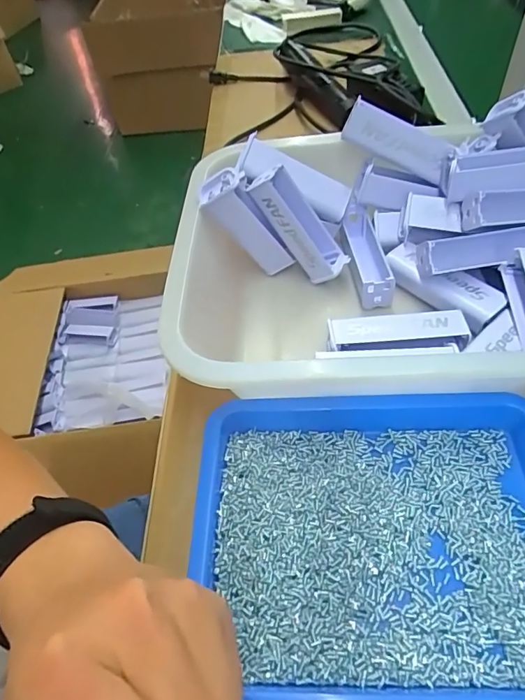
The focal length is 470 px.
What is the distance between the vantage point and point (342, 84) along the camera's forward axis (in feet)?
1.879

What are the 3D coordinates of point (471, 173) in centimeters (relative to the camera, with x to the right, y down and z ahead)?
(15.9, -13.4, 35.8)

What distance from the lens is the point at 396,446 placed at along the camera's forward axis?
316 mm

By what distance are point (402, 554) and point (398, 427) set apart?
3.22 inches

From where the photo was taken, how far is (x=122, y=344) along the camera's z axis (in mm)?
921

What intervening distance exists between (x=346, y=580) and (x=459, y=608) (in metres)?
0.060

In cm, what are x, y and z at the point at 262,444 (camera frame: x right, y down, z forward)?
(0.0, 6.5, 32.1)

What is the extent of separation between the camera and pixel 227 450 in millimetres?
314

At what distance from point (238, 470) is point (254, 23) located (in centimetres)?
80.0

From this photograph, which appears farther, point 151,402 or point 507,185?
point 151,402

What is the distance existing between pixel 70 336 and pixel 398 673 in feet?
2.743

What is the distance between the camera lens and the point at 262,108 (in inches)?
25.54

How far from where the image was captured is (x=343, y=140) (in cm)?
39.2

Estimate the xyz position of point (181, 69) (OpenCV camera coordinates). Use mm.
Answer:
(-287, -988, 1656)

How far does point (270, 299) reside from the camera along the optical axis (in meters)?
0.435

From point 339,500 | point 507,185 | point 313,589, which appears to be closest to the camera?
point 313,589

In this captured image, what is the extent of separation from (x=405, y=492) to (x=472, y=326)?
13.9 centimetres

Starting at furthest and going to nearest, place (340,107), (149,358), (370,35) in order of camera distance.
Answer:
(149,358) > (370,35) > (340,107)

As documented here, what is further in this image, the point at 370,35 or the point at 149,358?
the point at 149,358

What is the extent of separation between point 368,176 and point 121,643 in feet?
1.253

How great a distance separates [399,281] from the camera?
0.395 m

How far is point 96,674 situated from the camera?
128 mm

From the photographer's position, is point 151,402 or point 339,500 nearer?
point 339,500
